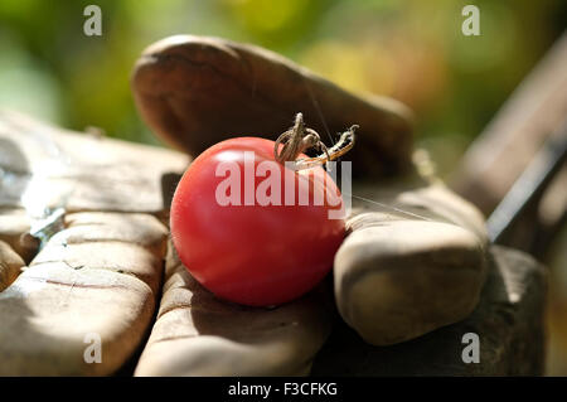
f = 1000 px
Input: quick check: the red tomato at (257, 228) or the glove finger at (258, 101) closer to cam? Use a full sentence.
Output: Of the red tomato at (257, 228) and the glove finger at (258, 101), the one in front from the camera's view is the red tomato.
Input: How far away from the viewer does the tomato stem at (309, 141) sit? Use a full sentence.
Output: In camera coordinates, the tomato stem at (309, 141) has a depth of 6.9 inches.
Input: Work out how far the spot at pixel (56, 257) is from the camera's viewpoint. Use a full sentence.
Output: The z-distance from the camera to the spot at pixel (56, 257) is 7.5 inches.
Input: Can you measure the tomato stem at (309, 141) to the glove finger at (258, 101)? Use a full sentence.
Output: The segment joining the tomato stem at (309, 141) and the glove finger at (258, 101) has a length of 1.8 inches.
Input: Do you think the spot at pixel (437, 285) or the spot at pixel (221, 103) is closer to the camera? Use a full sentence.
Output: Comparing how far the spot at pixel (437, 285) and the spot at pixel (221, 103) are from the camera, the nearer is the spot at pixel (437, 285).
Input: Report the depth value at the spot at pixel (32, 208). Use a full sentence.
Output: Measured from the camera, the spot at pixel (32, 208) is 8.3 inches away.
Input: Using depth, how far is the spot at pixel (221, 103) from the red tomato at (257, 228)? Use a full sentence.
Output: The distance separating the spot at pixel (221, 103) and the red tomato at (257, 228) is roughly 2.2 inches.
